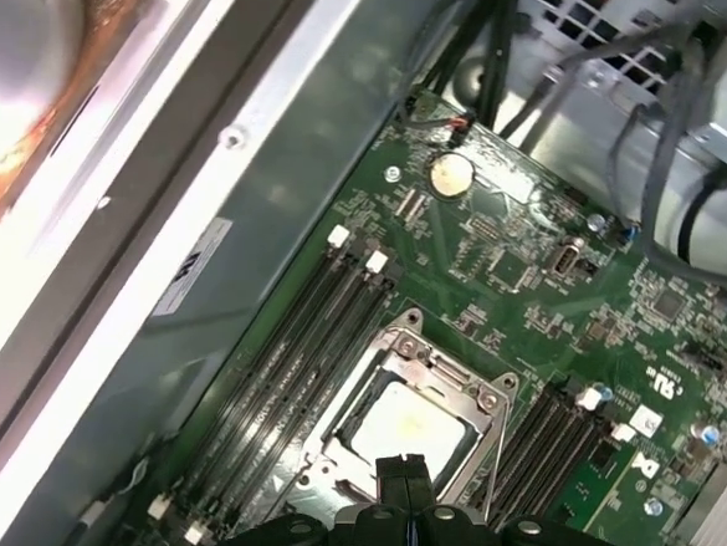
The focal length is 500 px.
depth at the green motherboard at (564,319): 0.23 meters
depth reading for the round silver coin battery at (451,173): 0.23 meters
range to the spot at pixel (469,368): 0.23 meters
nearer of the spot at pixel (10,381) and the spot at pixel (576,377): the spot at pixel (10,381)
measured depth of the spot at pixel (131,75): 0.26 meters
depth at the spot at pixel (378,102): 0.21 meters
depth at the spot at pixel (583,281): 0.24 meters
